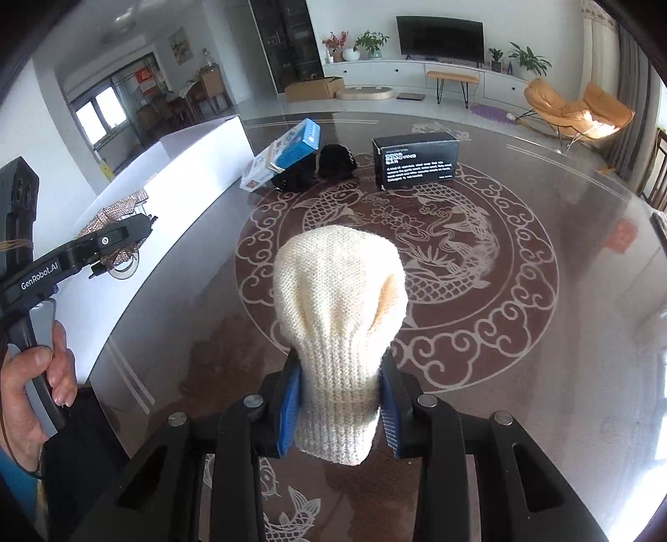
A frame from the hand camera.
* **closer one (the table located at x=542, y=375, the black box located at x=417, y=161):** table
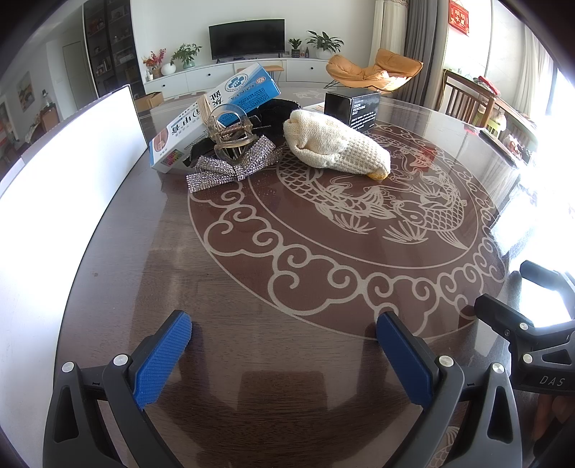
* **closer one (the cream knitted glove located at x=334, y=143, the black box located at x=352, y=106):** cream knitted glove
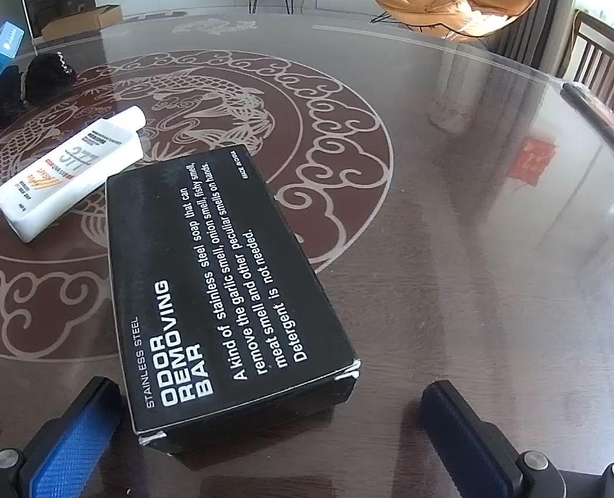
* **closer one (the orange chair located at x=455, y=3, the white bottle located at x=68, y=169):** white bottle
